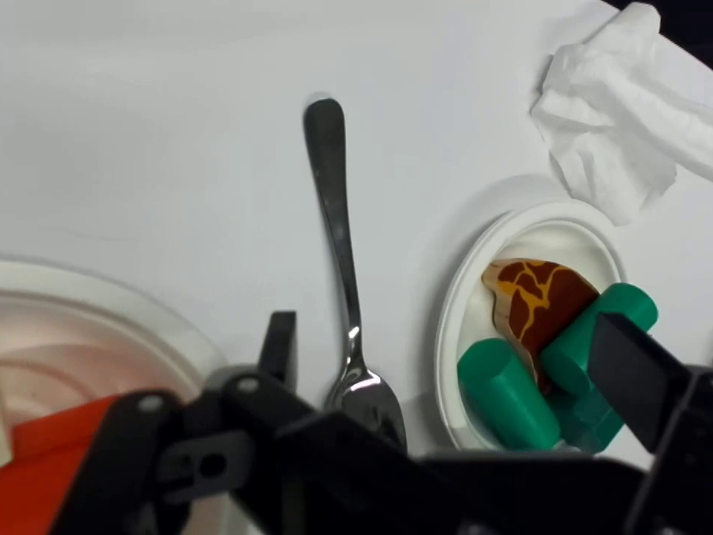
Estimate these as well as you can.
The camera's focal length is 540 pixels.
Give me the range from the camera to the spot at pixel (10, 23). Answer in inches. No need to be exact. 7
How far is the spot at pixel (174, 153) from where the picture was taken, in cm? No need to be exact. 20
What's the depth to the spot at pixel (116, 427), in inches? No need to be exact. 4
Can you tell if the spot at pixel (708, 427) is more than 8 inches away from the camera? no
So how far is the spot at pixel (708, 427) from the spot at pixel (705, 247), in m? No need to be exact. 0.35
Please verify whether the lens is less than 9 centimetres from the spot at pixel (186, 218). no
